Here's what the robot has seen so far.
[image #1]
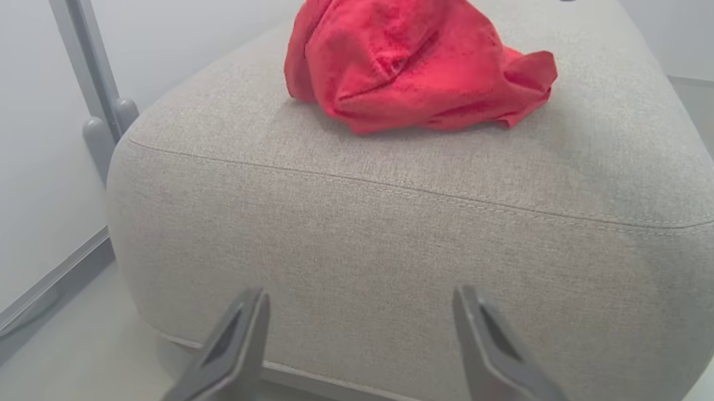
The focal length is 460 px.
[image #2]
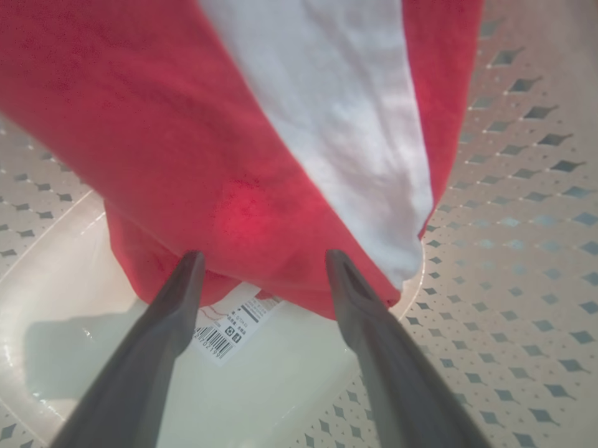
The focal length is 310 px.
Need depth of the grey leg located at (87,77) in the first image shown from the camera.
27.2 inches.

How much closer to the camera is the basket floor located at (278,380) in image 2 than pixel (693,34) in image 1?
42.4 inches.

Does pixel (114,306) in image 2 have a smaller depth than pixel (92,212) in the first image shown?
Yes.

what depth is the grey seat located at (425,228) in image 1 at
13.2 inches.

